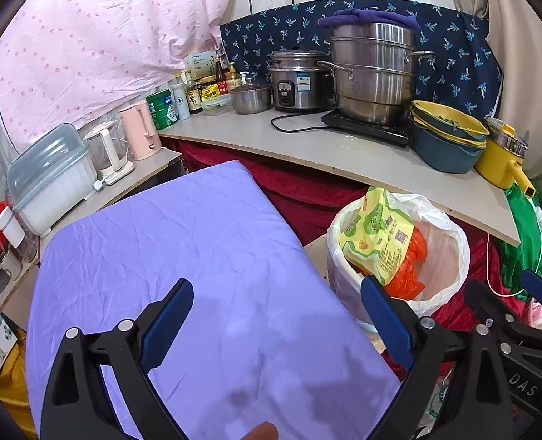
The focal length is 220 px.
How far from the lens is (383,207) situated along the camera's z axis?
326mm

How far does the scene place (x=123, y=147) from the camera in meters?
0.77

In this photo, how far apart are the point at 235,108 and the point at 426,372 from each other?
100.4cm

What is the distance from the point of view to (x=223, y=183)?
1.739ft

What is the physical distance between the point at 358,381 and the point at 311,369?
0.203 feet

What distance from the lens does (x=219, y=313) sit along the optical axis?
0.29m

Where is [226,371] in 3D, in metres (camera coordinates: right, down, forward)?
(-0.056, 0.189, 0.223)

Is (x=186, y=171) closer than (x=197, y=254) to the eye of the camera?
No

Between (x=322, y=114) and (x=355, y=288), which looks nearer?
(x=355, y=288)

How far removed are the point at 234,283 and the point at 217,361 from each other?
124 mm

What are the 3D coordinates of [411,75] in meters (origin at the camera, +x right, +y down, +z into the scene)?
(0.395, -0.407, 0.423)

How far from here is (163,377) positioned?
0.687 feet

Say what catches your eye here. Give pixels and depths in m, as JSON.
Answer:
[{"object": "purple table", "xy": [189, 241], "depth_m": 0.393}, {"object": "wrapper", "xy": [378, 241], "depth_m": 0.293}]

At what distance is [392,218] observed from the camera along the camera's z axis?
0.35m

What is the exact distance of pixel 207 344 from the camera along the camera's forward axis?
0.824 ft

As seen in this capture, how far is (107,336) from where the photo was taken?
0.183 ft

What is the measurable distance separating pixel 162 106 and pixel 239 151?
0.52 meters
